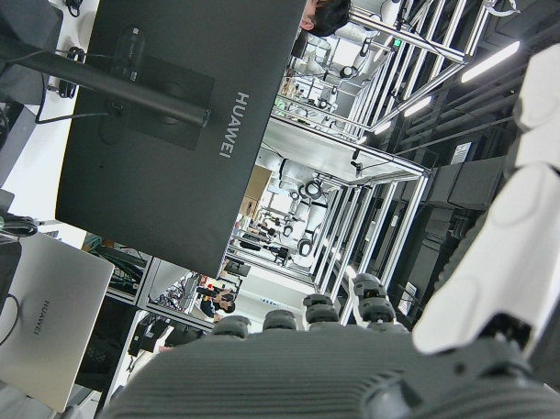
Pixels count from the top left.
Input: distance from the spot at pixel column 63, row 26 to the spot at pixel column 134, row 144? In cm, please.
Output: approx. 27.6 cm
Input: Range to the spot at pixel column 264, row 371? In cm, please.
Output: approx. 13.9 cm
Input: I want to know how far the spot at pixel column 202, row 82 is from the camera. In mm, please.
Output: approx. 680 mm
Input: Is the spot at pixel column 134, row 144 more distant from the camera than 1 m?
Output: no
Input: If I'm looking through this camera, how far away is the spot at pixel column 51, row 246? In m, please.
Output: approx. 0.851 m
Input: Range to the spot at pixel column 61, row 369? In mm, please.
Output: approx. 830 mm
